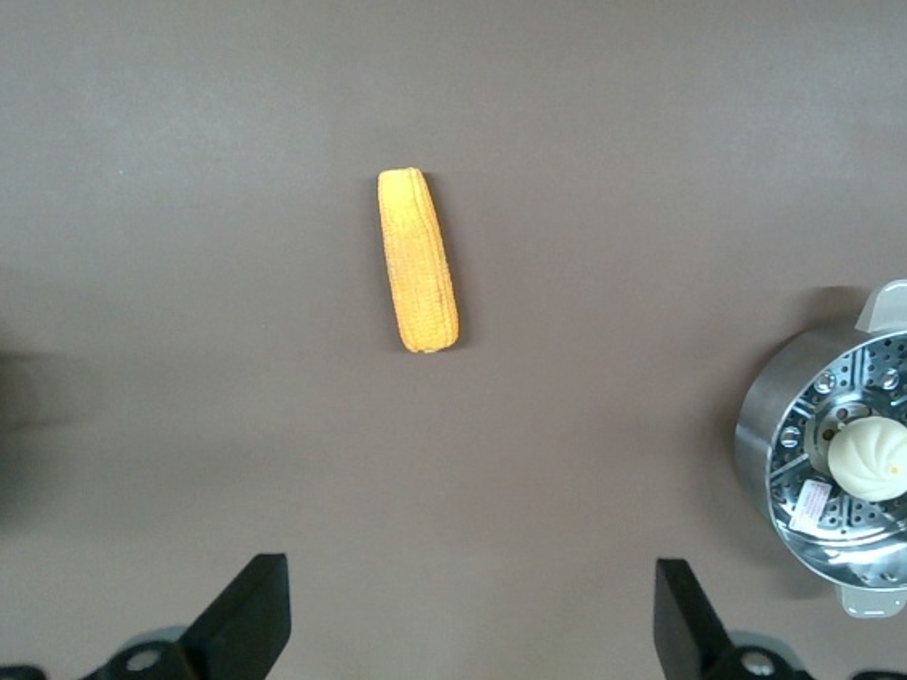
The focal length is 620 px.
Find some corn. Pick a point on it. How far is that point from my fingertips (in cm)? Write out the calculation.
Where the fingertips would meet: pixel (477, 573), depth ≈ 16.4 cm
Corn: pixel (415, 259), depth ≈ 50.6 cm
Forward = object depth - fingertip depth = 50.6 - 16.4 = 34.2 cm
Right of the fingertips ≈ -7.3 cm
Down from the fingertips ≈ -13.0 cm
Straight-line distance = sqrt(forward^2 + right^2 + down^2) = sqrt(34.2^2 + (-7.3)^2 + (-13.0)^2) = 37.3 cm
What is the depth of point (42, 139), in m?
0.52
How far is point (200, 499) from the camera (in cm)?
59.7
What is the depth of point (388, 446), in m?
0.59
